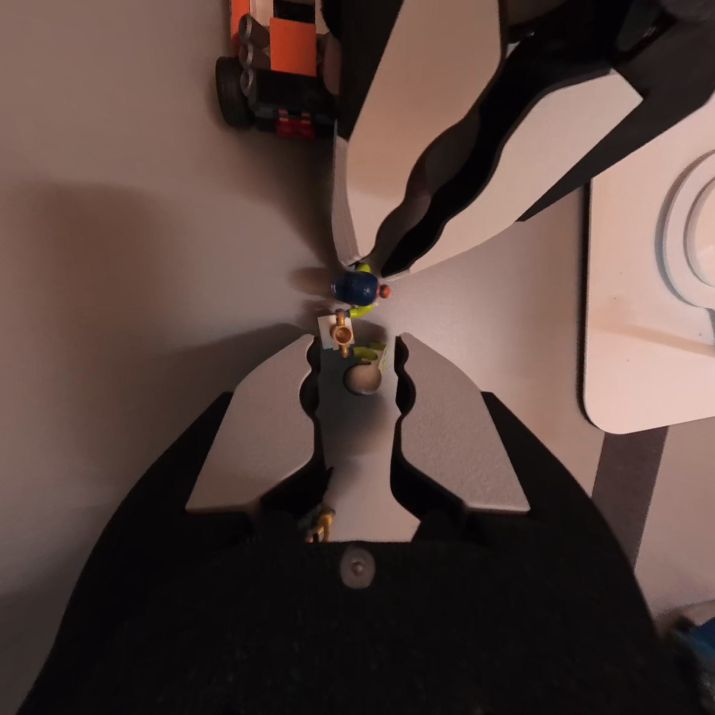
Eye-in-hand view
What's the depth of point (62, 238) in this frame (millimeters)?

I'd estimate 127mm.

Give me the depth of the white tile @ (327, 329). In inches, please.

Close to 5.3in.

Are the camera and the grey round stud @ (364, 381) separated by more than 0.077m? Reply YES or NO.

YES

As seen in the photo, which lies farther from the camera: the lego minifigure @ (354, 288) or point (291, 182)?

Point (291, 182) is the farther one.

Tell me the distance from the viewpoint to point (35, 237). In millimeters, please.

About 125mm.

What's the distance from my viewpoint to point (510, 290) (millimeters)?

Depth: 162mm.

